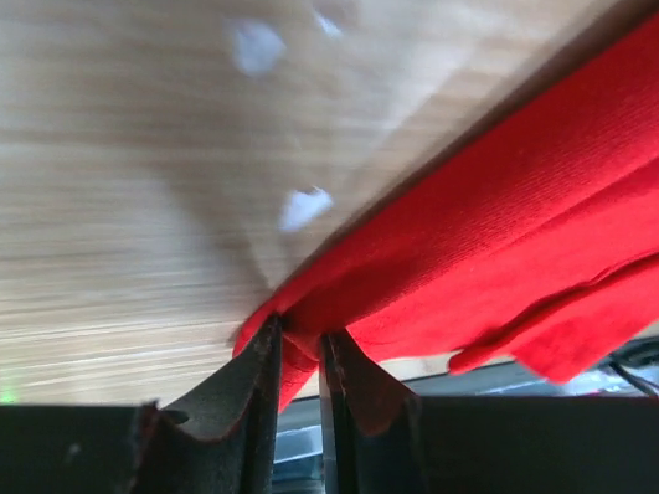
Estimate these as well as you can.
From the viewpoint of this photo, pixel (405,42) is 66 mm away.
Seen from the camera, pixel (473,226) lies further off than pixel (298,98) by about 33 mm.
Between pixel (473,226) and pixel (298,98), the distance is 51 mm.
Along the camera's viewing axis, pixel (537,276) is 168 mm out.
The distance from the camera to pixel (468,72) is 73 mm.
